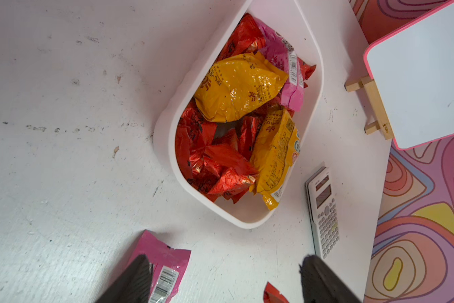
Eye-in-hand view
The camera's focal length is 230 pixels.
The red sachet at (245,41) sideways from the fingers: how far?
Right by 2.4 cm
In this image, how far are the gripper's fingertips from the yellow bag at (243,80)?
17.0 cm
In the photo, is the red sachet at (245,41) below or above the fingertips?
Above
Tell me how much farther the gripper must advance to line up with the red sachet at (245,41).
21.7 cm
